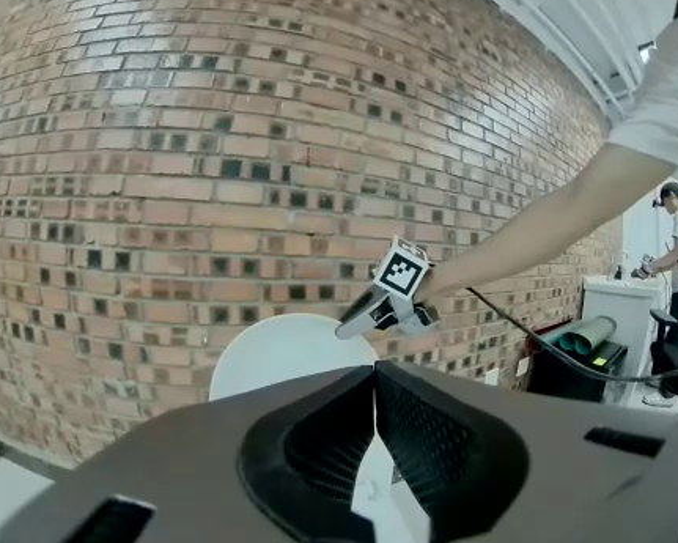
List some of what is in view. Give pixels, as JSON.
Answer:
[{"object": "lid", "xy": [280, 354]}]

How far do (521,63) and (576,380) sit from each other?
66.68 inches

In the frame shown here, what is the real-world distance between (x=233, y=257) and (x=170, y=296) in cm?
19.4

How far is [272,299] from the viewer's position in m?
0.623

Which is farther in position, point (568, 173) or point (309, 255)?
point (568, 173)

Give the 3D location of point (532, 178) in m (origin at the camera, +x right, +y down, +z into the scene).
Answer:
(0.906, -0.429, 0.846)

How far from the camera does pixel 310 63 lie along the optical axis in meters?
0.553

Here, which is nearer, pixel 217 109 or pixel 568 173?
pixel 217 109

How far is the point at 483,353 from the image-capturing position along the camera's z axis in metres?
0.863

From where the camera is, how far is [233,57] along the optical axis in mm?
498

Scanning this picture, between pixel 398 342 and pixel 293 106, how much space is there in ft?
2.535

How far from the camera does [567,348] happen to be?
848 millimetres

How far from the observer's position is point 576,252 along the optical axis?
3.408 feet

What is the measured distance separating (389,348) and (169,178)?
2.566ft

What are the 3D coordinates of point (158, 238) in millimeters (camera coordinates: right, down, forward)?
(-453, -72, 529)

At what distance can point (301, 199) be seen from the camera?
1.989 feet

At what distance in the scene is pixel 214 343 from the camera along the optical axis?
598mm

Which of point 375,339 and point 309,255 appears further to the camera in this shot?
point 375,339
